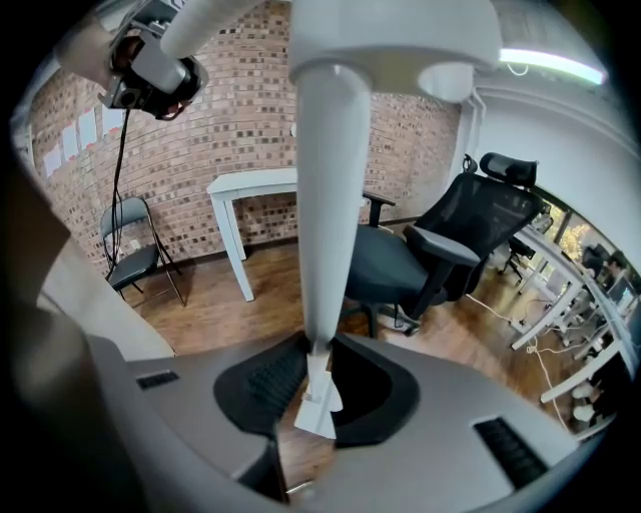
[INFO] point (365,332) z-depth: 82.2 cm
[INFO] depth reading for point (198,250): 117.8 cm
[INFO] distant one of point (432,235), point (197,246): point (197,246)
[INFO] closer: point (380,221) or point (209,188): point (209,188)
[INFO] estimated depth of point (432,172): 193.5 cm
